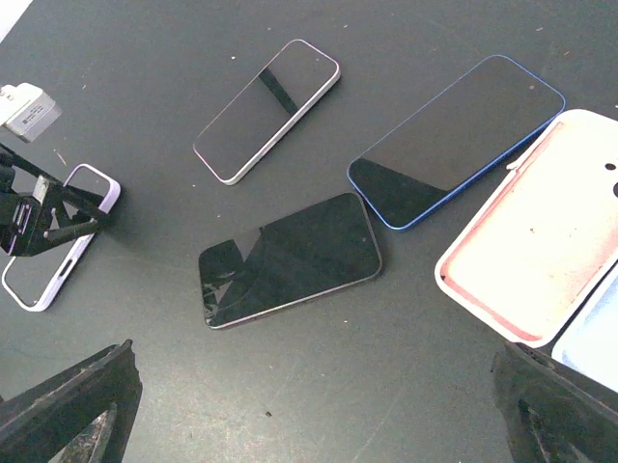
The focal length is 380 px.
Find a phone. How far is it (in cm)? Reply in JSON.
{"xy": [296, 77], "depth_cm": 34.4}
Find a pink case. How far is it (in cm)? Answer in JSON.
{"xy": [537, 248], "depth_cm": 23.4}
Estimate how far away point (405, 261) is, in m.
0.26
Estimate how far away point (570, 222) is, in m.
0.23
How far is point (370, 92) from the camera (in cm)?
32.0
